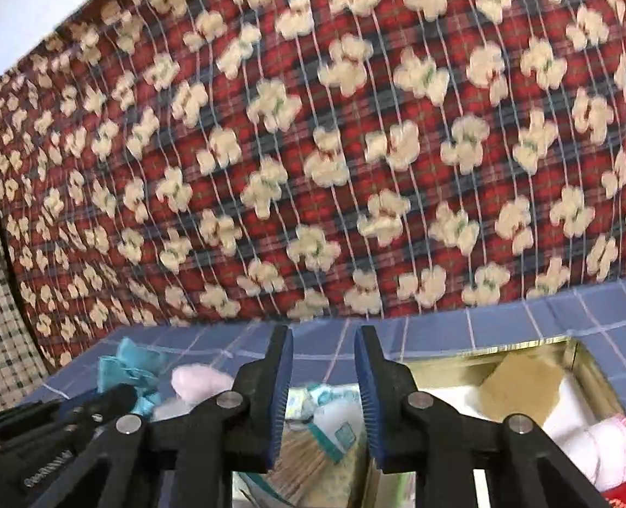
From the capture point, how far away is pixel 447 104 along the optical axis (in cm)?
36.7

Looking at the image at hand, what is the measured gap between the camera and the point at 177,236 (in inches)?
20.63

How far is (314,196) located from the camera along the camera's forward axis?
0.45 m

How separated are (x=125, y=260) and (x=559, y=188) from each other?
29.43 inches

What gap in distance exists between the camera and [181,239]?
52.5 centimetres

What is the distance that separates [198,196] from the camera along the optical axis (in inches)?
19.03

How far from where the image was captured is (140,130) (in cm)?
47.9

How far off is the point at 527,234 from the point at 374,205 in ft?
0.74

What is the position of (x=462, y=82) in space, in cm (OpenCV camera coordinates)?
(18.8, -21.6, 35.2)

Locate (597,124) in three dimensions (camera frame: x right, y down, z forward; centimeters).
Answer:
(39.0, -17.7, 30.9)

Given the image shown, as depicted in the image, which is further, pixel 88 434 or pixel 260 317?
pixel 260 317

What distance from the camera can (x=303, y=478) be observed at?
7.13 inches

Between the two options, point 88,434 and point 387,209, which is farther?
point 387,209

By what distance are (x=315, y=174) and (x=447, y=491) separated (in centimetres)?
41.5

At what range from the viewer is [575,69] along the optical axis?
0.30 meters

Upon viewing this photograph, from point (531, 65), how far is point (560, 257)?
27.6cm

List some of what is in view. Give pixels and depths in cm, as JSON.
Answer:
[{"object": "brown card", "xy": [522, 384], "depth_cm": 22.2}, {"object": "gold tin box", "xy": [590, 367], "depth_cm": 20.8}]

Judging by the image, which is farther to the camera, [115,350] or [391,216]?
[115,350]
